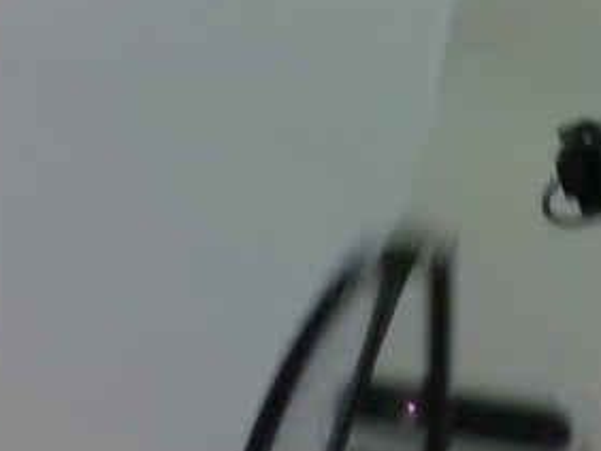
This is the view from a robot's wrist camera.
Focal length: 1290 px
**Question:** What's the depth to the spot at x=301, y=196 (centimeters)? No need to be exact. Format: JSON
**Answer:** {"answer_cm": 90}

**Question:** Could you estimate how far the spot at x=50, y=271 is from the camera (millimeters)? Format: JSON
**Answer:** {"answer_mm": 871}

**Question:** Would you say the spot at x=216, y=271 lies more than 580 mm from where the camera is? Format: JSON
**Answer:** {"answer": true}

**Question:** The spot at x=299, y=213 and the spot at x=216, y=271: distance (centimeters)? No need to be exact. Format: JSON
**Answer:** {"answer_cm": 7}

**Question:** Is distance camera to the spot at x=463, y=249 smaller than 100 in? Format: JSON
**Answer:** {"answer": true}

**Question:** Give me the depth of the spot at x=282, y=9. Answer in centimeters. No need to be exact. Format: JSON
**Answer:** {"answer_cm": 94}

